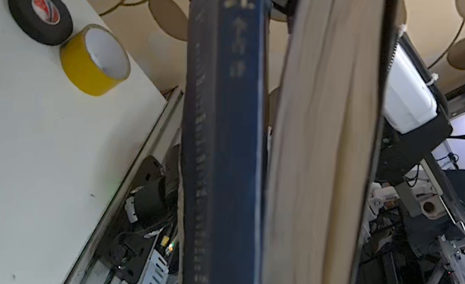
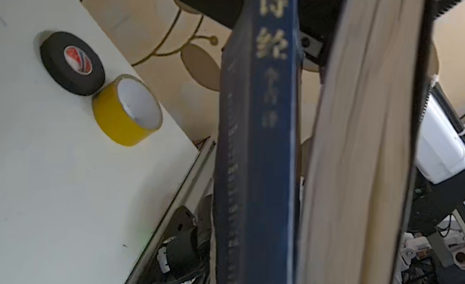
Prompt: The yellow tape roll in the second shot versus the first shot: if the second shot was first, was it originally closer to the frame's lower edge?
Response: yes

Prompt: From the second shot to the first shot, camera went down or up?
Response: down

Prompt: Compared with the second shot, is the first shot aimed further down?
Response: yes

